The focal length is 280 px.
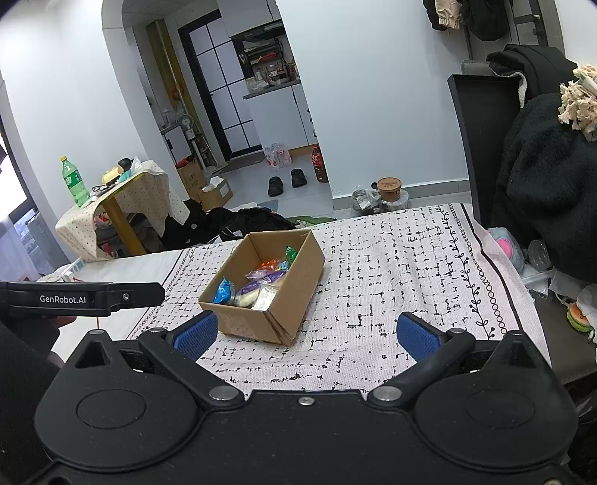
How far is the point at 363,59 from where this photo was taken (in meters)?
1.166

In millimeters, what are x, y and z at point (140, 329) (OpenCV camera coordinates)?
(-410, 206, 577)

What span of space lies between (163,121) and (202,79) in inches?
28.68

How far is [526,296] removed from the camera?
336 mm

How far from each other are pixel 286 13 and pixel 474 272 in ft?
4.706

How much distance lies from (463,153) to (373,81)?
2.154 feet

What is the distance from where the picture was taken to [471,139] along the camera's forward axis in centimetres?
43.6

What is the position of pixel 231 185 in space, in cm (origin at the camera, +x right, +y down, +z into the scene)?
(-73.9, -59.0, 262.7)

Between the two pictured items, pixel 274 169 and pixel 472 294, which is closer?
pixel 472 294

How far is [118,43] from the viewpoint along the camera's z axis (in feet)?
4.027

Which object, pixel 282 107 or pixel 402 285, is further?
pixel 282 107

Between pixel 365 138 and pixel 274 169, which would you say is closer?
pixel 365 138

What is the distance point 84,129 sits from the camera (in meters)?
1.410

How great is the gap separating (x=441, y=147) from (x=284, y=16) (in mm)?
1111

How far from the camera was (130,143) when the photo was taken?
5.159 feet

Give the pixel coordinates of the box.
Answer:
(267, 287)

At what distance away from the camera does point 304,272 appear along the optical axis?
48.8cm

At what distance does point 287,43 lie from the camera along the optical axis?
2.438 m
